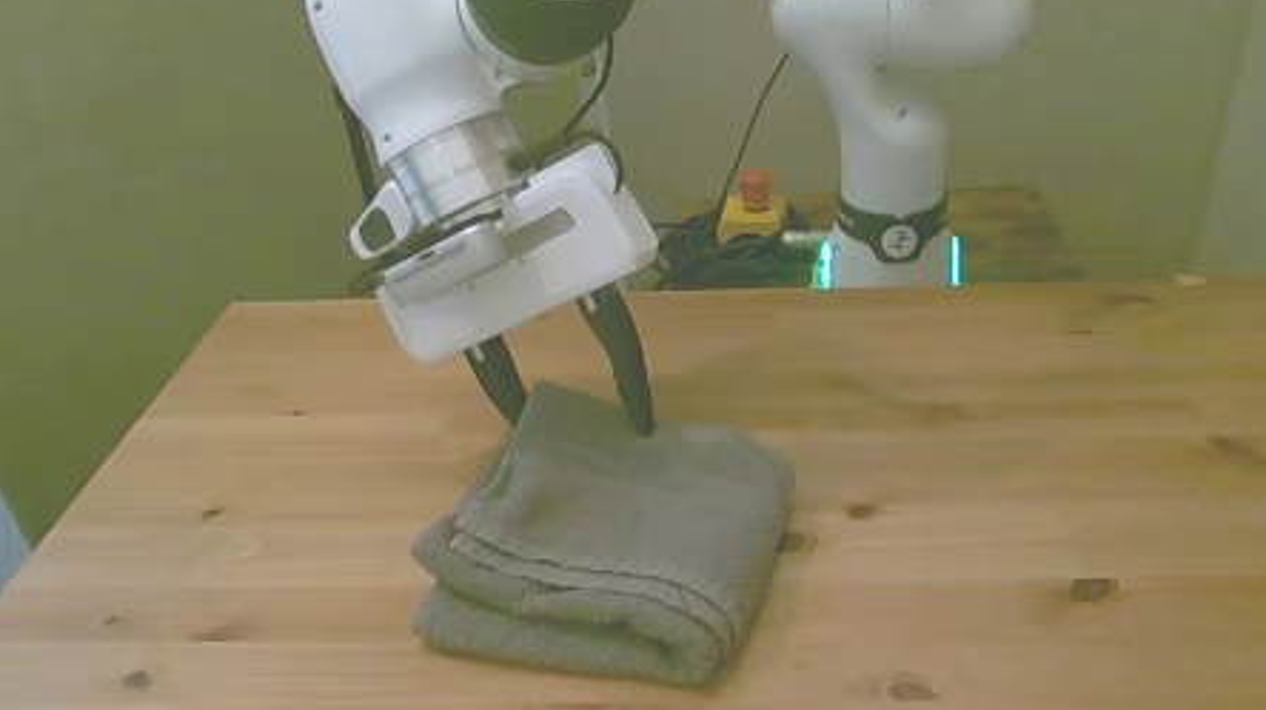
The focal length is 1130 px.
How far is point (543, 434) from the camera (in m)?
0.78
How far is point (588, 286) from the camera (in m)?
0.70
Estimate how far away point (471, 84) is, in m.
0.69
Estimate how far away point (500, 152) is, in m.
0.69
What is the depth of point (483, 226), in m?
0.70
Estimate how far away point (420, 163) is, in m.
0.68
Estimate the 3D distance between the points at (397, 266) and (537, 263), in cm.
10.2
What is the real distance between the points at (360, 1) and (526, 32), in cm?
11.4
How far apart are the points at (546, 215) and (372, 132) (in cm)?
11.8
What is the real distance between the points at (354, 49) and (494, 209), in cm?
12.2
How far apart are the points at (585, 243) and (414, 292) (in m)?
0.14
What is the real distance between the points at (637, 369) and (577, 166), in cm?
13.6
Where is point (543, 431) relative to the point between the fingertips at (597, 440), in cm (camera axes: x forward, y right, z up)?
1.8, -3.9, 0.5
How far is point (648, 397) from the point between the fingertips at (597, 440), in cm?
5.2
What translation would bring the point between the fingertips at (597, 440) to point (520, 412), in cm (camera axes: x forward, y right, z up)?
0.4, -5.3, 1.9
